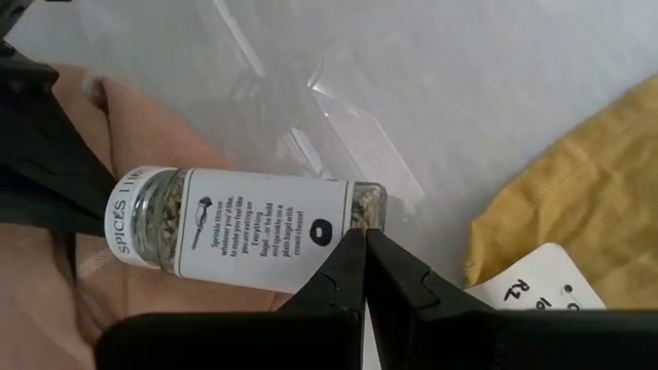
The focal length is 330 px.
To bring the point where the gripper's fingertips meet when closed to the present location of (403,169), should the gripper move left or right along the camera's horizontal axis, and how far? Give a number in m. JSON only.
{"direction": "right", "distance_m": 0.021}

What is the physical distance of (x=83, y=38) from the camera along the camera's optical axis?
0.741 feet

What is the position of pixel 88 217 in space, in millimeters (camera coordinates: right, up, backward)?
(-101, -13, -136)

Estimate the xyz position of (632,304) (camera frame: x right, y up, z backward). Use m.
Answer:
(0.107, -0.043, -0.119)

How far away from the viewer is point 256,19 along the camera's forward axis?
18.6 centimetres

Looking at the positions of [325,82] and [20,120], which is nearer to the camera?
[20,120]

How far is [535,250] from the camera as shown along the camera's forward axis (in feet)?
0.417

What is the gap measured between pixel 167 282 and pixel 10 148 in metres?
0.080

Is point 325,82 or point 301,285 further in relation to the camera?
point 325,82

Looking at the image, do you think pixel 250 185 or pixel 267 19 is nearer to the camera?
pixel 250 185

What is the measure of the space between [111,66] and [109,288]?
0.143 m

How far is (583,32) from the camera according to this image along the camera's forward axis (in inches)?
5.44

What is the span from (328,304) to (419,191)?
10.0 centimetres

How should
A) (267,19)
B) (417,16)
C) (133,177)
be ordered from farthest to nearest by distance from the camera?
(267,19) > (417,16) > (133,177)

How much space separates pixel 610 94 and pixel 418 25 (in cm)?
8.5

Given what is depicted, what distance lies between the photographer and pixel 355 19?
169 millimetres

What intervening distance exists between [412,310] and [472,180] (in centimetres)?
9.9

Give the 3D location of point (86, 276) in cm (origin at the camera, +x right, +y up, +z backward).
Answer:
(-12.5, -4.6, -16.5)

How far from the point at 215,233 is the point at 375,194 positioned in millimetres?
59

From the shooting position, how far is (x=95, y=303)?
16.3 cm

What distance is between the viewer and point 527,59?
14.3 centimetres

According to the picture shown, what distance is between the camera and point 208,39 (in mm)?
195

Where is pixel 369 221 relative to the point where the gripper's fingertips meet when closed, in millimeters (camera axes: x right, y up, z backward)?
(1, 6, -4)

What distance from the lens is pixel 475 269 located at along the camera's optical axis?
0.431ft

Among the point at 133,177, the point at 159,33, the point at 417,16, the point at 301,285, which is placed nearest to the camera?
the point at 301,285

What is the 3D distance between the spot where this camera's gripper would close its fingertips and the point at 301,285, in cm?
2.7

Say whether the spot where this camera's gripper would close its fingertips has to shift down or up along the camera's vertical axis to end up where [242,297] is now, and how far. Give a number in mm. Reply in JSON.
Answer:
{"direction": "down", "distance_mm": 33}
